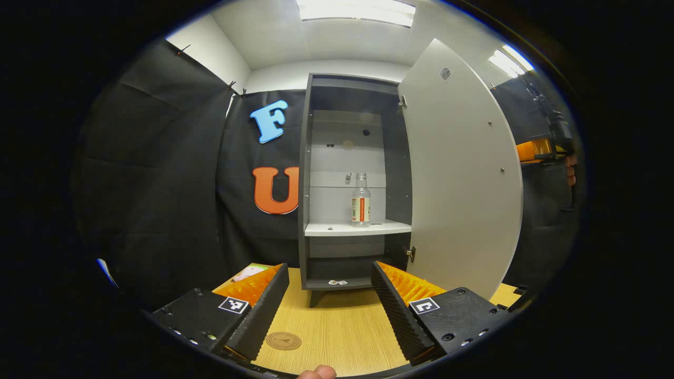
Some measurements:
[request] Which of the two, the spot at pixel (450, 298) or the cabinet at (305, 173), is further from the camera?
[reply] The cabinet at (305, 173), it's more distant.
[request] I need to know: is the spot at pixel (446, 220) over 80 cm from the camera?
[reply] no
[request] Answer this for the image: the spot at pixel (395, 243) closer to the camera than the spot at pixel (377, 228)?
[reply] no
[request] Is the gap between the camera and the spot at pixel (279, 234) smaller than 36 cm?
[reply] no
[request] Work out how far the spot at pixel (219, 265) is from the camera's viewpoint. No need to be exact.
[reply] Roughly 73 cm from the viewpoint.
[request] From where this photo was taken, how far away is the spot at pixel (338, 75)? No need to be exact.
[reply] Its depth is about 50 cm.
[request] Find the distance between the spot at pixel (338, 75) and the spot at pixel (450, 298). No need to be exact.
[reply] Approximately 72 cm.
